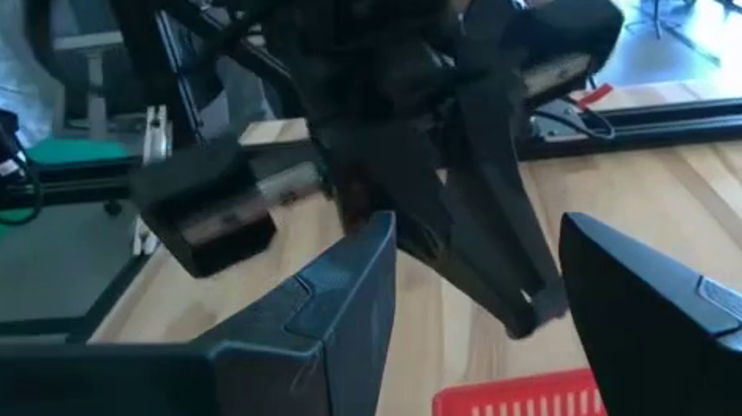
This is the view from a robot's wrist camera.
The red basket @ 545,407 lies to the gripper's right.
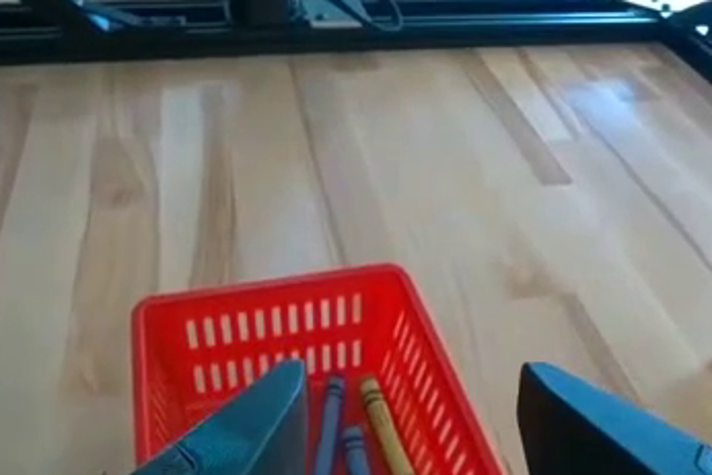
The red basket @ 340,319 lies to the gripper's left.
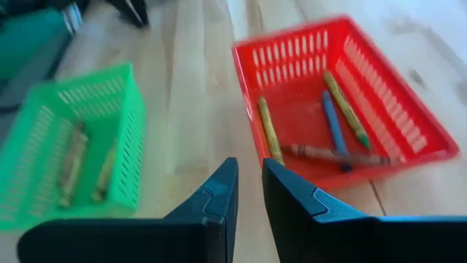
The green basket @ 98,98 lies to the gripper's left.
